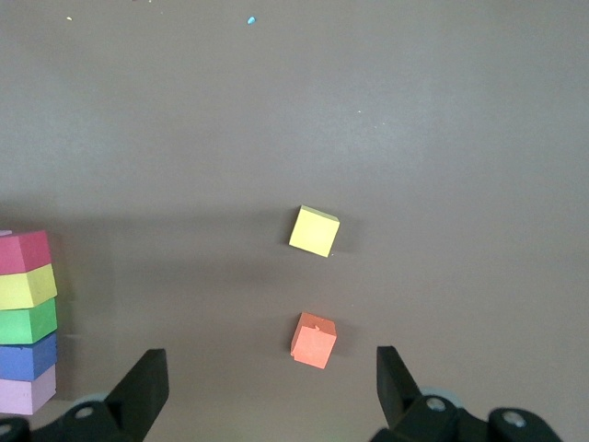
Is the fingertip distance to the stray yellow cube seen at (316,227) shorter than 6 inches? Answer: No
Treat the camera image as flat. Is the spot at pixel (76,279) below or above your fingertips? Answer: Above
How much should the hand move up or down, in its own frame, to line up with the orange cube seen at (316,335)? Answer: Down 6.6 inches
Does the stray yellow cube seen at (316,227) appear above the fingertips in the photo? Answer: Yes
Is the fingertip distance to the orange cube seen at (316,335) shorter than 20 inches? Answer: Yes
